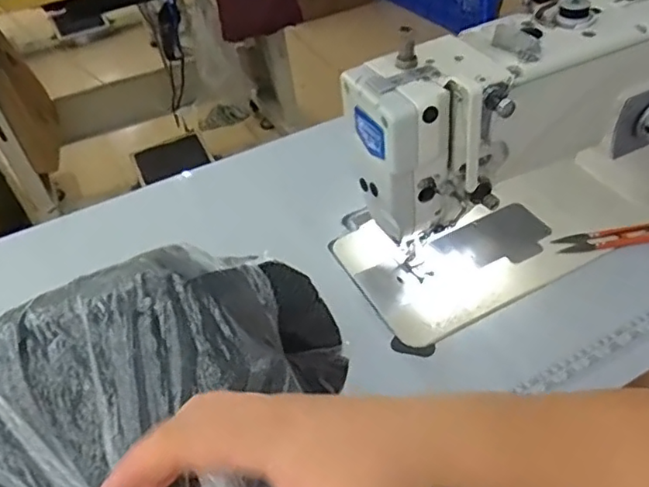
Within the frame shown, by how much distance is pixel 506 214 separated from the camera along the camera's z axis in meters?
0.655

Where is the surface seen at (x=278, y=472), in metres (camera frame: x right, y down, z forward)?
(-0.019, 0.099, 0.258)

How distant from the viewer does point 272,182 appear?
76.5 centimetres

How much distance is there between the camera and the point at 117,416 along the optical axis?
0.339m

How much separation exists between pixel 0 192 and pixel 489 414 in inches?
70.89

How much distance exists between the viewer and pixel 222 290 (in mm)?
417

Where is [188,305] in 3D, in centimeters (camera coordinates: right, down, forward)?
(-8.7, 4.0, 39.0)

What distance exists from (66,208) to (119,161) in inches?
12.42

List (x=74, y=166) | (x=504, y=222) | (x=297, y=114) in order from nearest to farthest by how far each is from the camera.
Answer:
(x=504, y=222) < (x=297, y=114) < (x=74, y=166)

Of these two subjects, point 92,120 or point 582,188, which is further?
point 92,120

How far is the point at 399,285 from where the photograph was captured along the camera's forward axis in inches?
23.92

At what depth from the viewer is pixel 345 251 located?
25.71 inches

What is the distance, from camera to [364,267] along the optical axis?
63.5 cm

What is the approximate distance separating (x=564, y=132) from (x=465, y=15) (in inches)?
89.93

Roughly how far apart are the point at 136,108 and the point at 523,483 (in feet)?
6.010

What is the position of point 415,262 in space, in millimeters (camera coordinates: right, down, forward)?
(96, 20, 622)

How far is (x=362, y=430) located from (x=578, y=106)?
15.04 inches

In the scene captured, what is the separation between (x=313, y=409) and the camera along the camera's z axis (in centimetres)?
28.1

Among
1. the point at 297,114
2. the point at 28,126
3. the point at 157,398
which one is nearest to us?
the point at 157,398

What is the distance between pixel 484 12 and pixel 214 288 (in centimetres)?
235.0

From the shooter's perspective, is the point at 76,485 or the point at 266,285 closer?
the point at 76,485

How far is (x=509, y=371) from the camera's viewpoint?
515 mm

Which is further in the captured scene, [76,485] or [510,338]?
[510,338]
